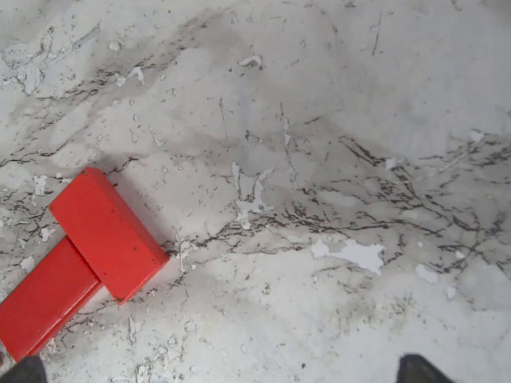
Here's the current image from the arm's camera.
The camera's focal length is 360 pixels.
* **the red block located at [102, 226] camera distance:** 7 inches
